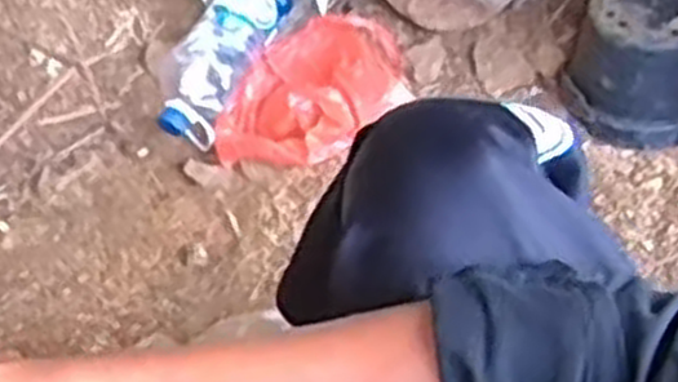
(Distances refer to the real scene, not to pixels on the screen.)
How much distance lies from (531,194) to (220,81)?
79.5 cm

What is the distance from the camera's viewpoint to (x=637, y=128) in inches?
42.98

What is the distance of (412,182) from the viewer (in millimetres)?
475

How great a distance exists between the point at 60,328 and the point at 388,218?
67.9 cm

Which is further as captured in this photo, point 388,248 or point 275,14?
point 275,14

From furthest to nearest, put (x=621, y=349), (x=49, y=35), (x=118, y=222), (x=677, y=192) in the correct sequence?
(x=49, y=35) → (x=118, y=222) → (x=677, y=192) → (x=621, y=349)

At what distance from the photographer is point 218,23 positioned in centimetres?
123.6

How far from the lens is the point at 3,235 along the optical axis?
1.172 metres

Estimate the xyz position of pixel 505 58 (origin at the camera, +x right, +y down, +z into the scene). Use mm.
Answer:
(197, -156, 1209)

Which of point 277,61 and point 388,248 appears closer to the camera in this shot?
point 388,248

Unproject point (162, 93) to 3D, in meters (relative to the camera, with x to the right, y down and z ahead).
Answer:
(-0.210, -0.116, 1.274)

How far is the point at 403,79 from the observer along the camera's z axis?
120.9 centimetres

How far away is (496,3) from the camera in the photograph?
1218mm

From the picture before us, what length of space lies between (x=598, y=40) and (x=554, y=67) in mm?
99

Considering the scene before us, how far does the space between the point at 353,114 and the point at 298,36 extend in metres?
0.148

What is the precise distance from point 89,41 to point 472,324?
105.6 cm

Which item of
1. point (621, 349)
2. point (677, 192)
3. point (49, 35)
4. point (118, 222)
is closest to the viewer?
point (621, 349)

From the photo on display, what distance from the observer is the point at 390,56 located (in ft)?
4.053

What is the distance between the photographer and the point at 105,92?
1.307 m

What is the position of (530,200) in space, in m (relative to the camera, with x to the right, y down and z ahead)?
(0.087, 0.004, 0.462)

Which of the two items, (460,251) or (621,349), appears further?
(460,251)

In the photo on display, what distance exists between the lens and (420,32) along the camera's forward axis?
1.283 metres

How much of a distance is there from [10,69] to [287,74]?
0.359m
